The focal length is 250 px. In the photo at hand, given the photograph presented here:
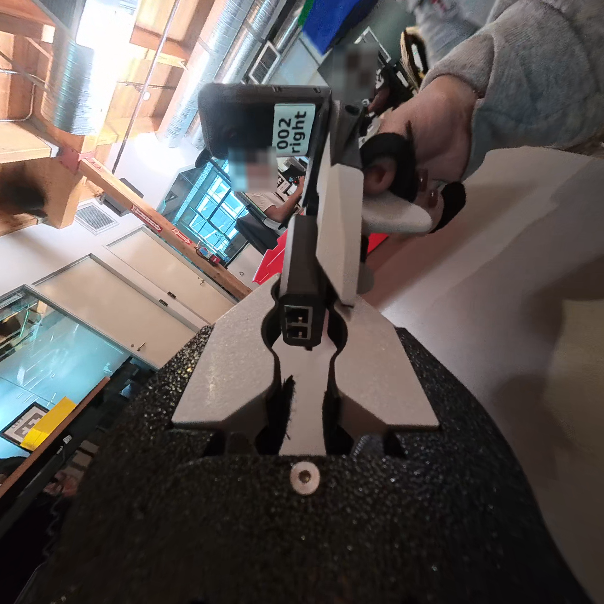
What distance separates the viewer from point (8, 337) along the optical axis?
291.0 centimetres

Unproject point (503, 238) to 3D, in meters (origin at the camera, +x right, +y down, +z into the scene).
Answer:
(0.170, -0.054, 0.214)

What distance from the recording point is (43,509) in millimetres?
1157

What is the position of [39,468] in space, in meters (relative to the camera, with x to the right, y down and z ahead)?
(-1.188, 0.754, 1.150)

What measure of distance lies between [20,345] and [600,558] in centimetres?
443.6

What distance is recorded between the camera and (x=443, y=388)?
0.07 metres

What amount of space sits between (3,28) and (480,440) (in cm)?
354.0

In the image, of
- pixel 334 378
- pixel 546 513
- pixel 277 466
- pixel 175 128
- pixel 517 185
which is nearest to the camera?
pixel 277 466

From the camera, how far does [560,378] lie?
125 millimetres

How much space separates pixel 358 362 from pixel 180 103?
5415mm

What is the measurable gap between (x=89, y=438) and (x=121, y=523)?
4.11m

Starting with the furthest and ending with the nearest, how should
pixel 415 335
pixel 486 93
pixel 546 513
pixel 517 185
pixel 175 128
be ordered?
pixel 175 128 → pixel 517 185 → pixel 415 335 → pixel 486 93 → pixel 546 513

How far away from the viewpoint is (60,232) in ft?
12.45

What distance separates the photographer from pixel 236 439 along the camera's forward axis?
0.194 ft

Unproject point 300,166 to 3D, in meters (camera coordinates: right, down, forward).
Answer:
(-0.027, -1.844, 3.462)

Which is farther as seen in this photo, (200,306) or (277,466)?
(200,306)

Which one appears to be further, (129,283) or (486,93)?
(129,283)

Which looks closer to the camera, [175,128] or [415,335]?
[415,335]

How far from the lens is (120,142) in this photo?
164.19 inches

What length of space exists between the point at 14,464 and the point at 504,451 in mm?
2345

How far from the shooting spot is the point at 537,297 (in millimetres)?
160

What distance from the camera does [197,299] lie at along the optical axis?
195.52 inches

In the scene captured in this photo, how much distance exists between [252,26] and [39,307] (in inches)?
199.77
